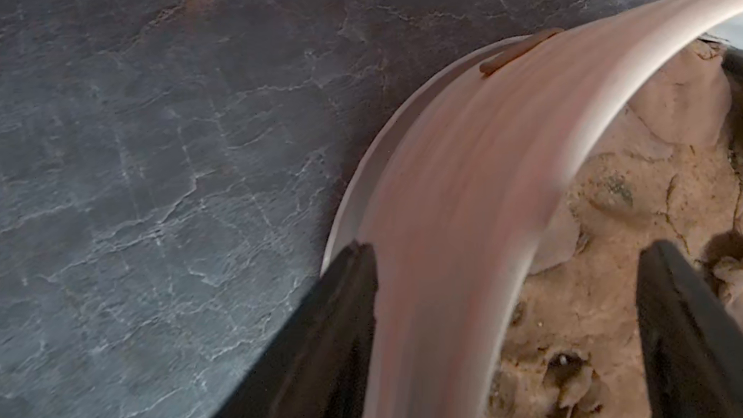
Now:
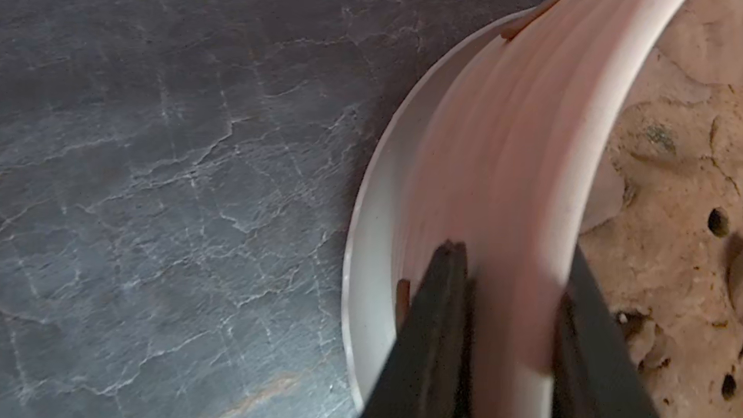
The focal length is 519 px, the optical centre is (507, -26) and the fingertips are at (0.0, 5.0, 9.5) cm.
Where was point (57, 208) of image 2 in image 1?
[17, 280]
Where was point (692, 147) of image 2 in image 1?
[649, 201]
